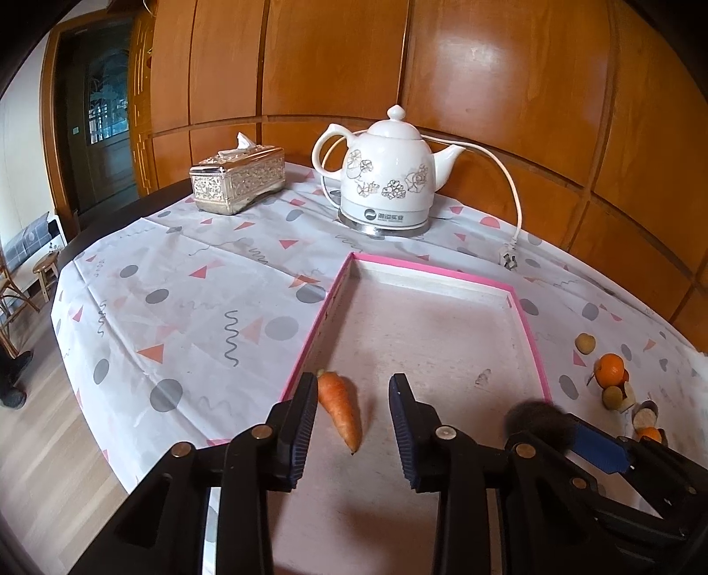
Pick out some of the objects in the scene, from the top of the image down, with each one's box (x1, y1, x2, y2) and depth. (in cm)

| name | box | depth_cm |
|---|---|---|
| white electric kettle | [312, 105, 464, 235] | 33.7 |
| silver tissue box | [189, 133, 285, 215] | 39.5 |
| white power plug | [499, 243, 518, 271] | 35.6 |
| white tray | [269, 254, 550, 575] | 23.2 |
| orange carrot | [318, 372, 362, 454] | 17.0 |

